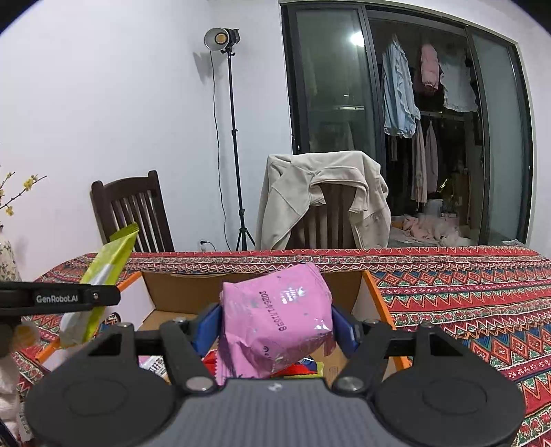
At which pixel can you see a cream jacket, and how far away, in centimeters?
(292, 192), 105.0 centimeters

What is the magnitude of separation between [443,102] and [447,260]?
8.682 feet

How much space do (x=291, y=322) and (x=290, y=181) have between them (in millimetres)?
984

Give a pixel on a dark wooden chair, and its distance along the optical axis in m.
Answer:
(133,215), 0.921 m

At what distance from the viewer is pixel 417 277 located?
1.332 feet

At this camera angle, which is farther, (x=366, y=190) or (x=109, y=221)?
(x=366, y=190)

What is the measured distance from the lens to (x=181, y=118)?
1.253m

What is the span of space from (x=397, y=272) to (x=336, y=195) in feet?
2.209

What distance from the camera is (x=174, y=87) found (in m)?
1.155

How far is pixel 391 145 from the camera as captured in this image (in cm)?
260.0

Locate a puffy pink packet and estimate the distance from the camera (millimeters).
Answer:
(277,316), 120 millimeters

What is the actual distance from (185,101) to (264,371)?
1.580m

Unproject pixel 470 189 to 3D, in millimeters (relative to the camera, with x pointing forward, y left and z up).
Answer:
(2778, -2749, 831)

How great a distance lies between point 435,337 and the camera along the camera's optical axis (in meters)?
0.073

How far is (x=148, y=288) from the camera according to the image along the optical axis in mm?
358

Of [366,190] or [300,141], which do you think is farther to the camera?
[300,141]

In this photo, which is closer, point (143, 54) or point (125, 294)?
point (125, 294)

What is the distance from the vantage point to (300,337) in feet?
0.368

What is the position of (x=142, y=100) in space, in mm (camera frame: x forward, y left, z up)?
(926, 626, 691)

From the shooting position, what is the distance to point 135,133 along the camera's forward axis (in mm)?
921

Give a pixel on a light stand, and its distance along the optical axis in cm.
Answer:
[234, 138], 159.2 cm
